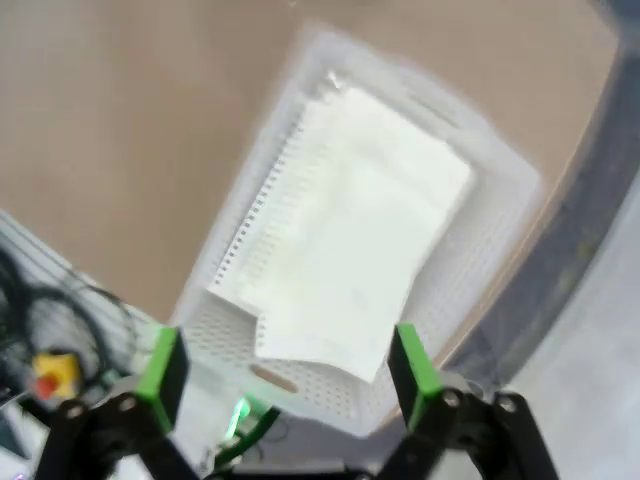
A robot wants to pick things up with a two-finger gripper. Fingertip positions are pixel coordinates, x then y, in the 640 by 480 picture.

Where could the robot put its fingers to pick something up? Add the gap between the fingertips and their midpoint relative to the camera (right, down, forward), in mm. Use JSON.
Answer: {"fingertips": [[452, 160], [514, 134]], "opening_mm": 65, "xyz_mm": [138, -86, 277]}

